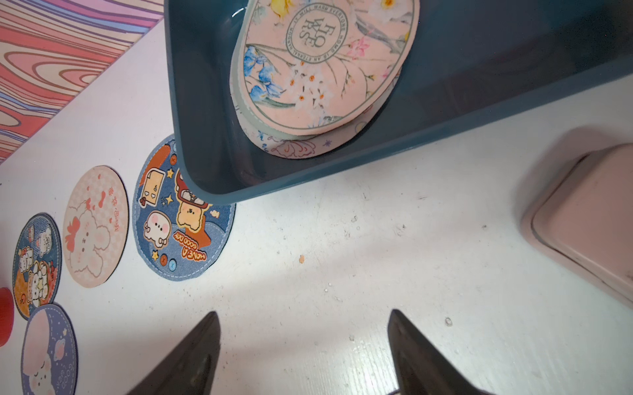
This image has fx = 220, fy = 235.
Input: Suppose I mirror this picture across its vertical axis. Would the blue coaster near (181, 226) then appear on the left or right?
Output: Right
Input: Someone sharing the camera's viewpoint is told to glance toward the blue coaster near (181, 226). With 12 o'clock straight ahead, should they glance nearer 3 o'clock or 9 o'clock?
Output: 9 o'clock
